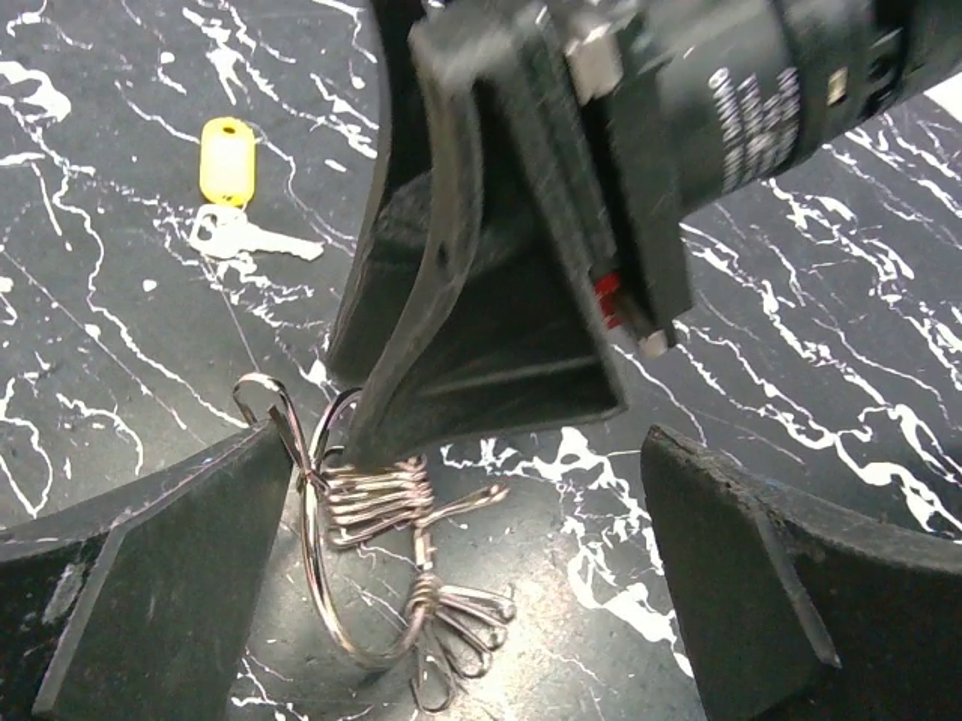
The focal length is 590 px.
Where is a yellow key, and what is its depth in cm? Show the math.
Pixel: (229, 143)
Edges: (200, 162), (254, 162)
Span in pixels = 254 - 200 = 54 px
Actual span: about 2.2 cm
Distance from the camera = focal length * actual span / span in pixels = 590 * 2.2 / 54 = 24.0 cm
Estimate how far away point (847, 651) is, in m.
0.068
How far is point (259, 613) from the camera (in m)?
0.194
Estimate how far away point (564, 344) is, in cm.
14.6
